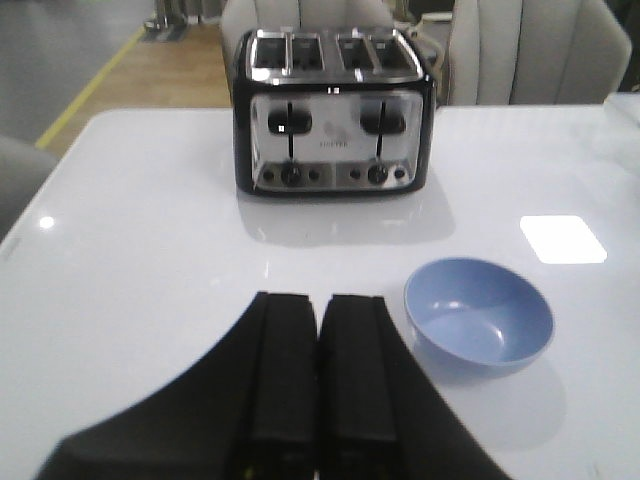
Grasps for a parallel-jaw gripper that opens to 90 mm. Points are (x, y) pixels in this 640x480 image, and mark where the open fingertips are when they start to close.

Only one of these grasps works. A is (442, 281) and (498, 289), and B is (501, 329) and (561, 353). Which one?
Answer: B

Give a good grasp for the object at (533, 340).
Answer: [[497, 338], [569, 361]]

